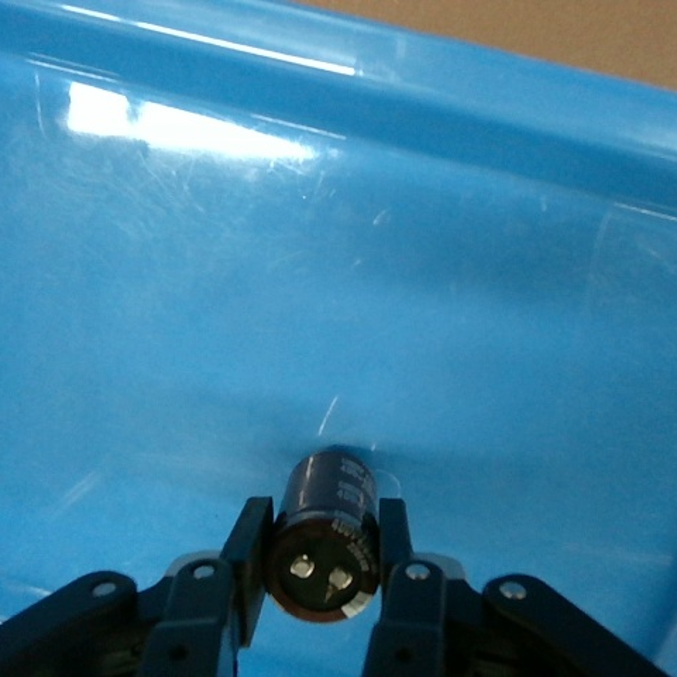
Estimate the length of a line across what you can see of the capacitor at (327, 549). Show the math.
Real span ≈ 5.0 cm
Opposite edges: (307, 619), (355, 457)
Span in the image = √((355 − 307)² + (619 − 457)²) = 169 px
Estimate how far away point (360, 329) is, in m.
0.172
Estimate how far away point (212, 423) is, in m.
0.187
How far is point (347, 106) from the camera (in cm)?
14.3
